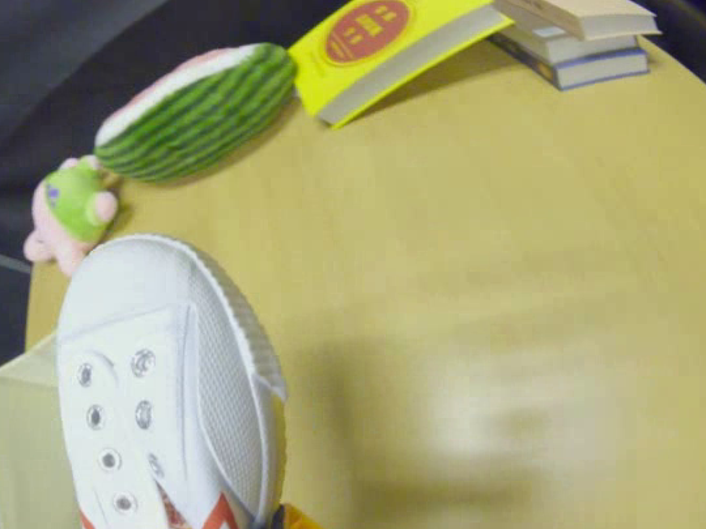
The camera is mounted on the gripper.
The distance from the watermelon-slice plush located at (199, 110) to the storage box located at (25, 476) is 0.497m.
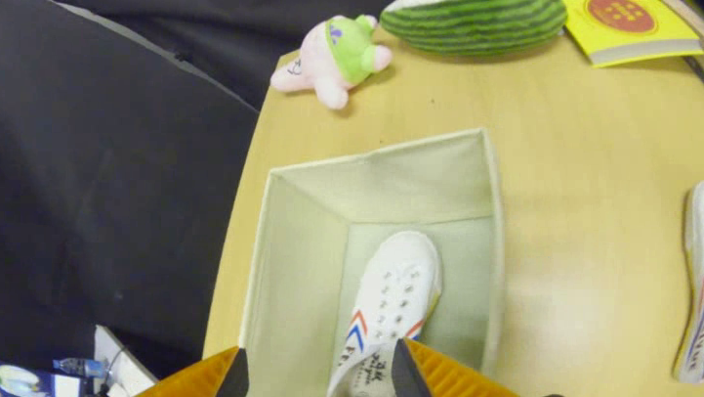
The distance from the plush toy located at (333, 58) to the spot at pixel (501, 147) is 0.313m.
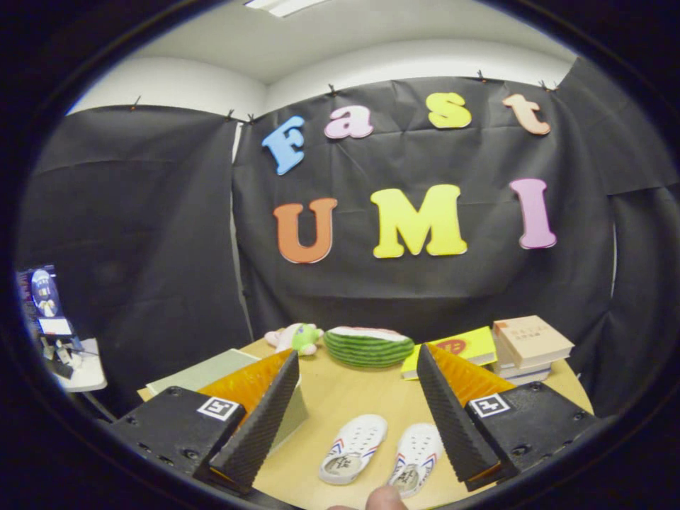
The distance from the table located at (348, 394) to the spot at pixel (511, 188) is 0.963m.
